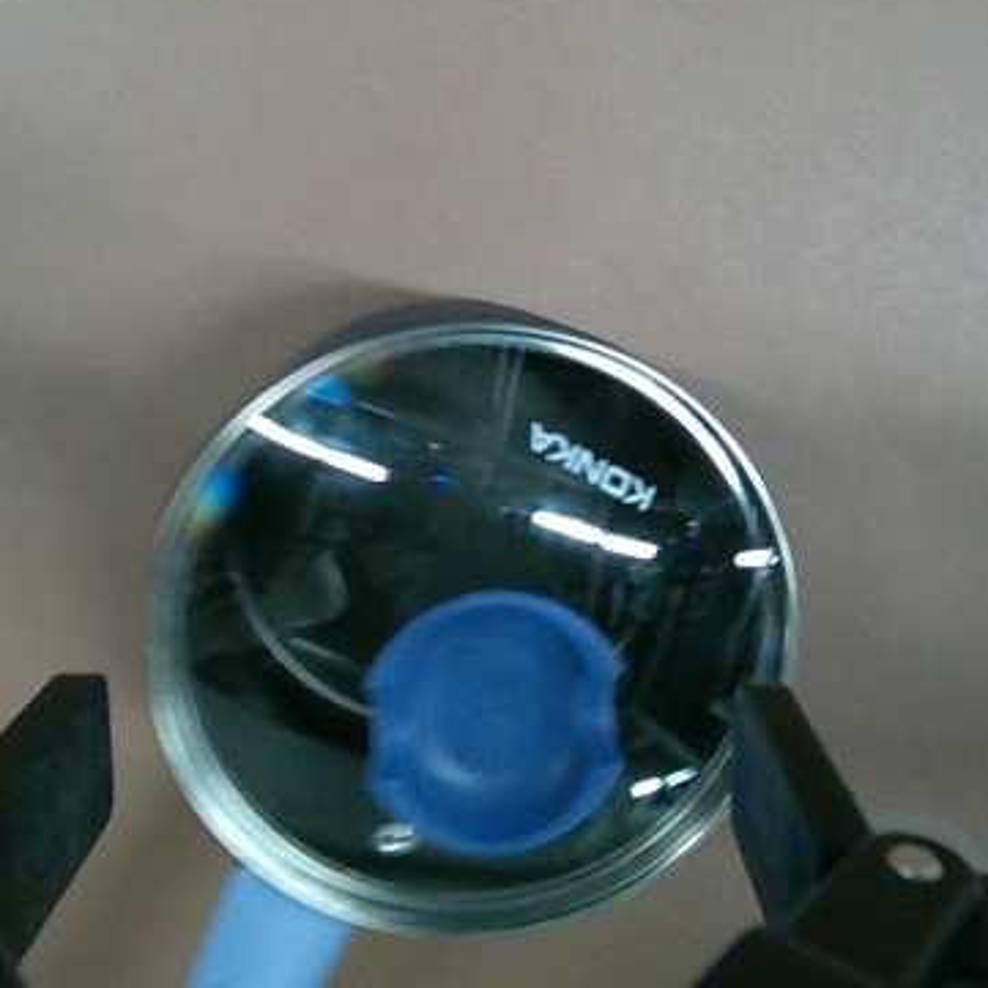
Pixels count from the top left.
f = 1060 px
Which way would you flick the lid near 455,455, right or left from the camera's view, to shrink its gap to the blue handle near 266,940?
a: left
b: right
a
If a reach ended at the lid near 455,455 instead of the blue handle near 266,940, which way must the arm go to fix it, right or left?
a: left
b: right
a
